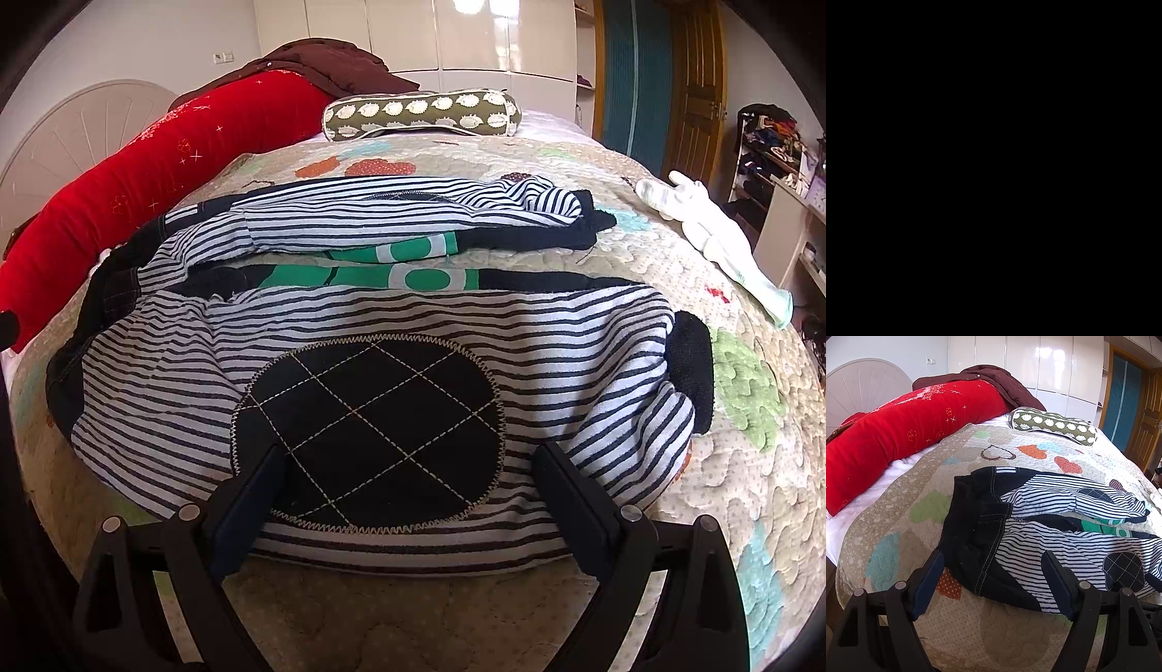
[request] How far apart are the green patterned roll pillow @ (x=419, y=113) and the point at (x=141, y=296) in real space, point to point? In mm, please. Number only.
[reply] 567
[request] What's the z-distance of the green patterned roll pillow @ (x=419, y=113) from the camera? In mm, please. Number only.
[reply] 514
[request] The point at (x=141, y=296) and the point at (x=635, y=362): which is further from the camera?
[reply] point at (x=141, y=296)
